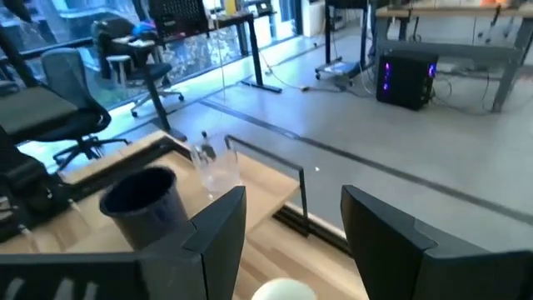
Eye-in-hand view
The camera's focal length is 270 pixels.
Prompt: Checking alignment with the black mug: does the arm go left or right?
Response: Left.

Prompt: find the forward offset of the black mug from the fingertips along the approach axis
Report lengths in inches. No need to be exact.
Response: Roughly 10 in.

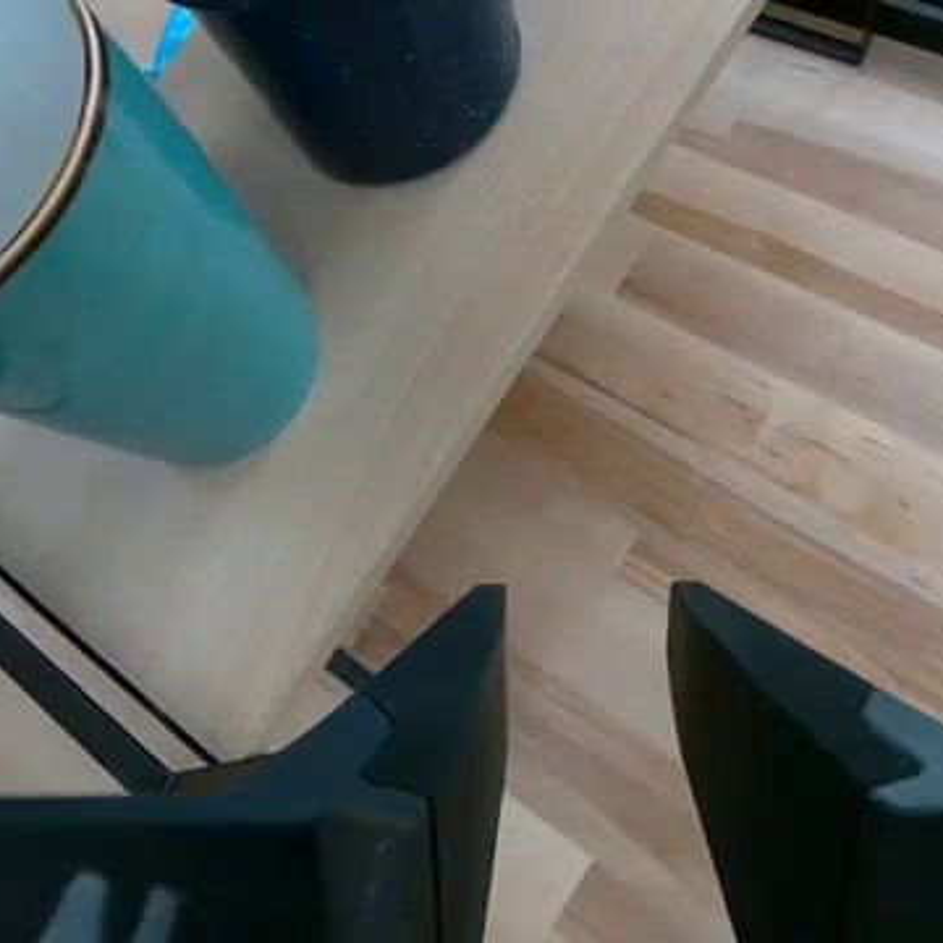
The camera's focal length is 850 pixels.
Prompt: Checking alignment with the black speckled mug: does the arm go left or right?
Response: Left.

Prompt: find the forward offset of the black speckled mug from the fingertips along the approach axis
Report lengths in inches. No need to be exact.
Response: Roughly 7 in.

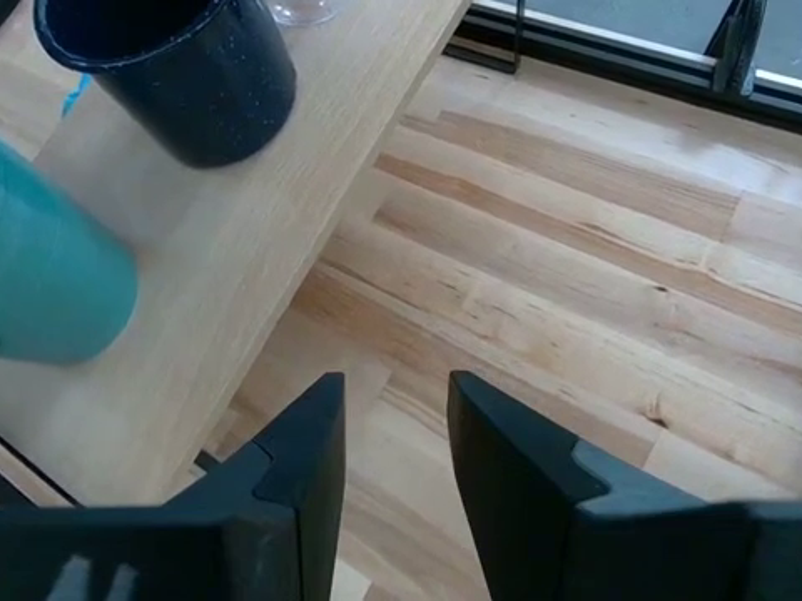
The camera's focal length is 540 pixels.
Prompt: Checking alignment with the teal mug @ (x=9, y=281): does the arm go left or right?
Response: Left.

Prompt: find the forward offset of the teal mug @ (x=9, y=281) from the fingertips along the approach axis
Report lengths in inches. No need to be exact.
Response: Roughly 4 in.

